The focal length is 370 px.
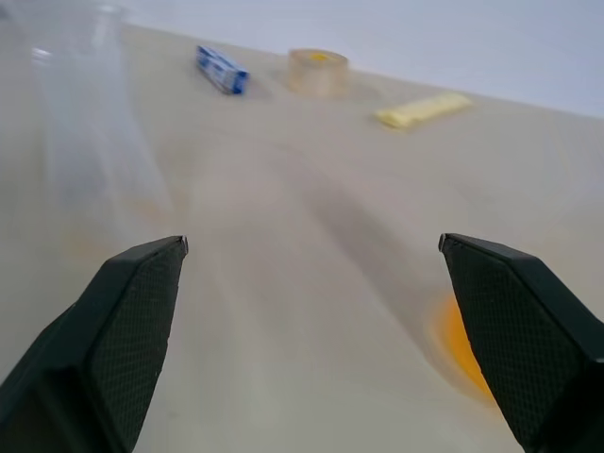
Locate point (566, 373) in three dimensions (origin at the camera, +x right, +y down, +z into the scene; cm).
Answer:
(4.3, 2.3, 5.9)

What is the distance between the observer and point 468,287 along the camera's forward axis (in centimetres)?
8.9

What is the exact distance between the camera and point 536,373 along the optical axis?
0.065 meters

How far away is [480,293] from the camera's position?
0.083 meters

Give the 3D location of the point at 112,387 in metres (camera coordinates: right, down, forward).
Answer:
(-0.030, 0.026, 0.061)

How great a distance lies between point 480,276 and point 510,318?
13mm

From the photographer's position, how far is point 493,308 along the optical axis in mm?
78

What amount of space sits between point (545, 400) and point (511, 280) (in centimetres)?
2.1

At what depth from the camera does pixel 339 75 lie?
1.965ft

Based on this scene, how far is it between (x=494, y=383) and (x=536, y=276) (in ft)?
0.080

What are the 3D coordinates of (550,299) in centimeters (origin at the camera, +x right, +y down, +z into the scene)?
(4.5, 1.3, 6.5)

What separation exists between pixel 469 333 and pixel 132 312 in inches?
2.93

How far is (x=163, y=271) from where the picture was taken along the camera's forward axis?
0.283 feet

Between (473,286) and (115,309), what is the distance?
7.6 centimetres

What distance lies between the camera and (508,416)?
0.239ft

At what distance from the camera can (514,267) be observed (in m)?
0.073

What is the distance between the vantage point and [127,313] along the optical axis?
0.216 ft
